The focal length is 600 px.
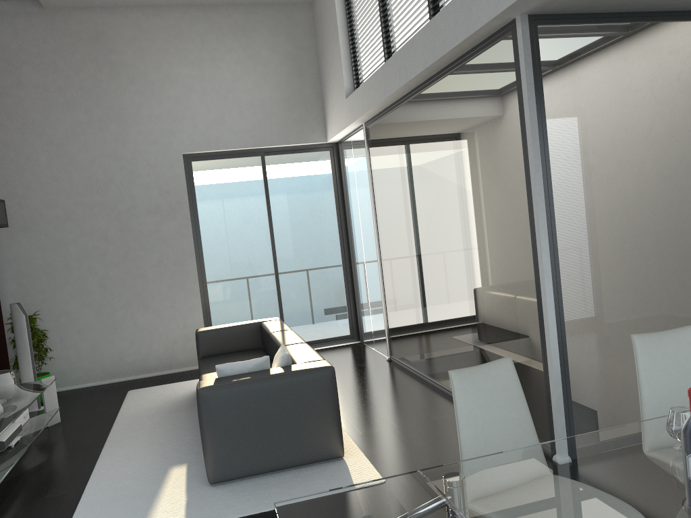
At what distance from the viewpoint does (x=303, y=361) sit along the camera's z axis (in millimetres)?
4268

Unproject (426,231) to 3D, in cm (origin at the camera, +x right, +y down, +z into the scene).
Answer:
(72, -25, 532)

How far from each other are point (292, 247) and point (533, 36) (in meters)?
4.90

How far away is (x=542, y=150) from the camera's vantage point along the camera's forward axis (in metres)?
3.56

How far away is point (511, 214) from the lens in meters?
3.87

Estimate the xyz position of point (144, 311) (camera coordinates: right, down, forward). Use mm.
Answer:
(-2479, 644, 7364)

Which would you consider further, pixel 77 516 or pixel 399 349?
pixel 399 349

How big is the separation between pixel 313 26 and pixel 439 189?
155 inches

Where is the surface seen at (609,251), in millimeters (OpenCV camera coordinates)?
(1626, -48, 3693)

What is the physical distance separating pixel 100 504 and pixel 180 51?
216 inches

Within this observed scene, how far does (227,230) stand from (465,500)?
6279mm

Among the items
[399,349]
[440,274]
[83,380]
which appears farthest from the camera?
[83,380]

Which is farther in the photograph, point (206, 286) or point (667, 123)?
point (206, 286)

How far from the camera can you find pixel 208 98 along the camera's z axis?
7.48 m

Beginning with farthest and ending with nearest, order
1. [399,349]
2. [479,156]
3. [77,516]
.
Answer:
[399,349] → [479,156] → [77,516]

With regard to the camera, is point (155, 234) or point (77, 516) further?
point (155, 234)

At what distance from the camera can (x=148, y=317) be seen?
291 inches

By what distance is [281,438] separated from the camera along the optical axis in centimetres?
395

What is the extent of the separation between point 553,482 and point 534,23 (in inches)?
107

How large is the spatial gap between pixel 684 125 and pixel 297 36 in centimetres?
522

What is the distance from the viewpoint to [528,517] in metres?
1.65

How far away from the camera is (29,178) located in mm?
7010

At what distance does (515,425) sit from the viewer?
244 cm
